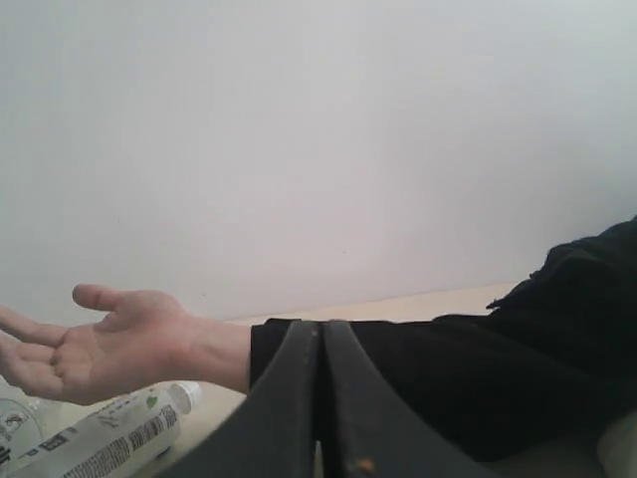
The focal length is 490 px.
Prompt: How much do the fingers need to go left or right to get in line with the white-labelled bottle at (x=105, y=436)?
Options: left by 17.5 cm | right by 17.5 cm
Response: left by 17.5 cm

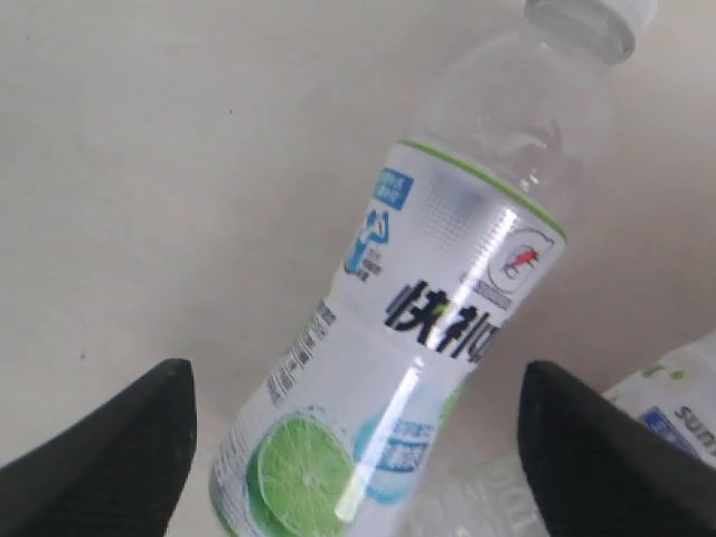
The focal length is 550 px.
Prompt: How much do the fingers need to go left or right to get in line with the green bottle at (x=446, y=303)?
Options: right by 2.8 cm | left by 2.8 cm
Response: right by 2.8 cm

